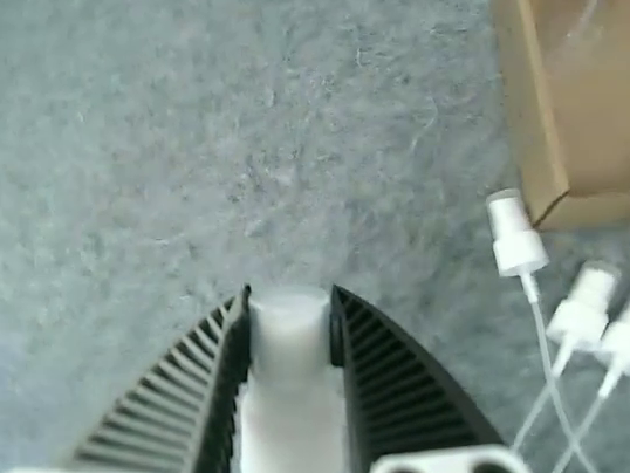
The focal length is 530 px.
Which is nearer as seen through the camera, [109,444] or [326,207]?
[109,444]

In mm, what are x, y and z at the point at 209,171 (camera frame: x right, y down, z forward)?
(-63, -39, 317)

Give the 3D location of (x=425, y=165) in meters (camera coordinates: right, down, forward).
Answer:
(0.062, -0.040, 0.297)

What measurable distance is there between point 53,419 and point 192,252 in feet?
0.37

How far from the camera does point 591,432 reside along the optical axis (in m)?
0.24

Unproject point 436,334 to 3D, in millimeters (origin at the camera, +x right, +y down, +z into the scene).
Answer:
(62, 50, 270)

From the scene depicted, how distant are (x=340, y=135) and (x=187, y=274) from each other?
119 mm

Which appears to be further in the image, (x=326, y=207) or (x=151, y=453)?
(x=326, y=207)

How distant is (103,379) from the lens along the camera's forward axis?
0.28 metres

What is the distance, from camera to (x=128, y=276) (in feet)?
1.00

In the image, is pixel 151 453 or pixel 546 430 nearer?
pixel 151 453

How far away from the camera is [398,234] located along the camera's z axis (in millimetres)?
287

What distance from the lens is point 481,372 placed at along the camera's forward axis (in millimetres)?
260

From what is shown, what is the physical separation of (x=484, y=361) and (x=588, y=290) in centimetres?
6.1

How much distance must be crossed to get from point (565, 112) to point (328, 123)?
5.25 inches

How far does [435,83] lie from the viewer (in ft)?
1.02

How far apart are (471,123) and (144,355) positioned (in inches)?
8.71

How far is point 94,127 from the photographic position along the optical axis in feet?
1.12

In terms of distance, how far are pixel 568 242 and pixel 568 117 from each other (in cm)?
7.6

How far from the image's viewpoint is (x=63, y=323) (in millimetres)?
300

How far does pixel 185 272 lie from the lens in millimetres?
299
